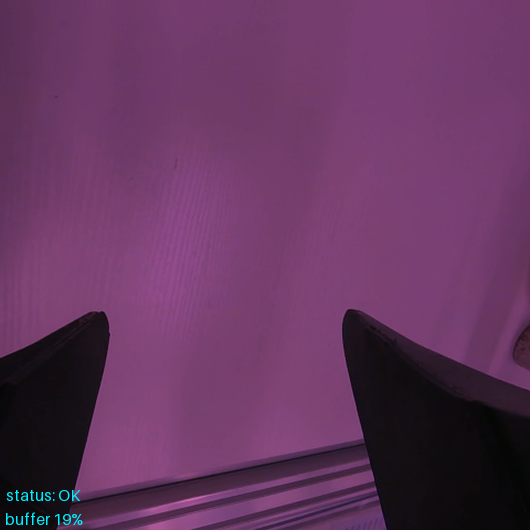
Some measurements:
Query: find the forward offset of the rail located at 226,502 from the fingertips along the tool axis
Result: 0.014 meters from the fingertips.
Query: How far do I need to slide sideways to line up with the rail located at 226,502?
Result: It comes to 0.005 meters to the right.
